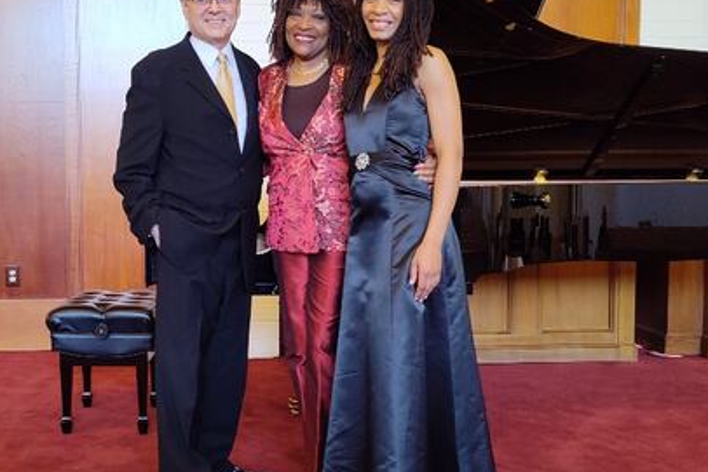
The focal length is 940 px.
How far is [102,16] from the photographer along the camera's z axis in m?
5.17

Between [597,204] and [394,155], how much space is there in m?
1.73

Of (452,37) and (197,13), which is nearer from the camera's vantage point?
(197,13)

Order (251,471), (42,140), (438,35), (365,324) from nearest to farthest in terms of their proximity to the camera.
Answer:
1. (365,324)
2. (251,471)
3. (438,35)
4. (42,140)

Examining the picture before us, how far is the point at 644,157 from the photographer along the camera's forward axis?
4359 millimetres

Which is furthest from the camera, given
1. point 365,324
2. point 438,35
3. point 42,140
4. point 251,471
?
point 42,140

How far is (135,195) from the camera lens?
95.1 inches

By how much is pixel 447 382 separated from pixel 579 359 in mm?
2955

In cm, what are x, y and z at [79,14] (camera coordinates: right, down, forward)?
(-151, -122, 515)

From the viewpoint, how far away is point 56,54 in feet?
17.0

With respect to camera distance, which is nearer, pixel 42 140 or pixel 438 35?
pixel 438 35

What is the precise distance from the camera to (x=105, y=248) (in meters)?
5.26

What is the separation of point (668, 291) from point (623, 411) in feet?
5.07

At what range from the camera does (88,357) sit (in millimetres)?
3379

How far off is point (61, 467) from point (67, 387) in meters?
0.46

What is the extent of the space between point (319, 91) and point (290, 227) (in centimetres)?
36

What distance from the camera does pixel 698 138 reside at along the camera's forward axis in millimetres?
4305

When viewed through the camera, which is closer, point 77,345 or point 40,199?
point 77,345

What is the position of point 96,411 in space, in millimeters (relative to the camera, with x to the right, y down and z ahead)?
(-1040, 712, 3785)

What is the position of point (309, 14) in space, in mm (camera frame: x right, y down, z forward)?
(-114, -566, 2407)

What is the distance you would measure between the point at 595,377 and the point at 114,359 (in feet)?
7.95

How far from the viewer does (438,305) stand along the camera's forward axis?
2330 mm

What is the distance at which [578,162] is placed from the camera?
4.30m
